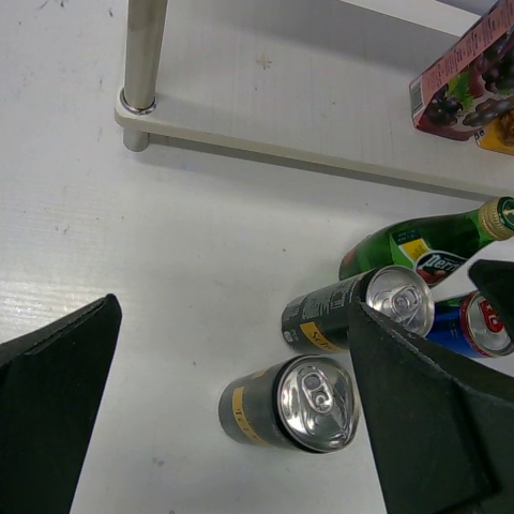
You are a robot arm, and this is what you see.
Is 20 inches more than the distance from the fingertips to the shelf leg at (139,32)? Yes.
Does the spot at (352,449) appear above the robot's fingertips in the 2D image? No.
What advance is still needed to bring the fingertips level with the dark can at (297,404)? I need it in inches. 0.3 inches.
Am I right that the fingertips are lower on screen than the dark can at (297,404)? No.
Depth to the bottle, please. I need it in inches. 12.7 inches.
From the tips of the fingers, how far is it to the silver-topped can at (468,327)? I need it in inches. 9.2 inches.
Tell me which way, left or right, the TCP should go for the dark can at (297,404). Right.
